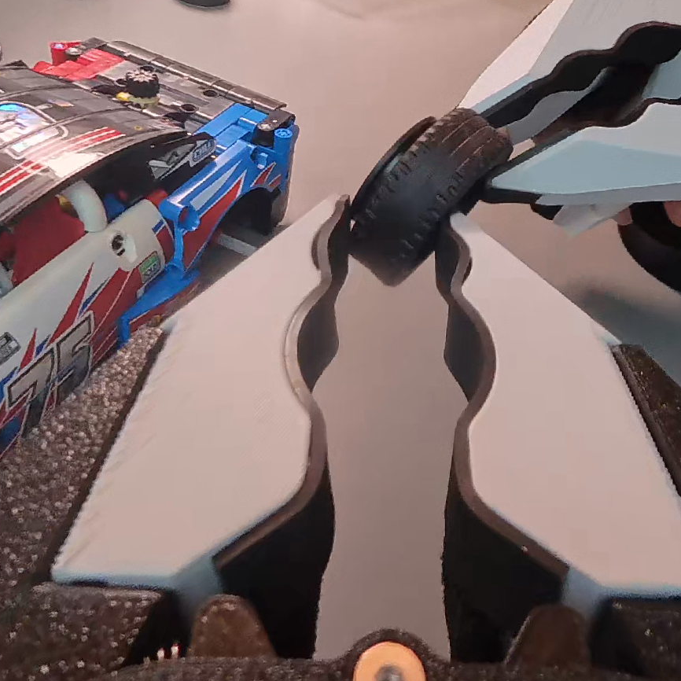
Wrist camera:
How far is the small black toy tyre at (432, 173) from me, looking through this camera? Give it in centimetres. Tell me briefly.
Roughly 12.4 cm from the viewpoint.

Depth reading at the grey table at (453, 42)? Give it in centimetres. Tell me briefly.
It's roughly 46.4 cm from the lens.

Of the point at (326, 270) and the point at (347, 90), which is a longer way from the camera? Tell me briefly.
My answer is the point at (347, 90).

is the point at (491, 518) further away than 10 cm from cam
Reply YES or NO.
NO

Estimate the distance between the camera and the point at (363, 371). Give it in centimetres. Tell me briefly.
About 24.5 cm.

What's the range from the camera to the point at (147, 276)? Give it in centimetres. Tell me briefly.
Around 22.1 cm.

i need the depth for the point at (634, 512)
Give it in centimetres. Tell me briefly.
It's about 7.0 cm away.

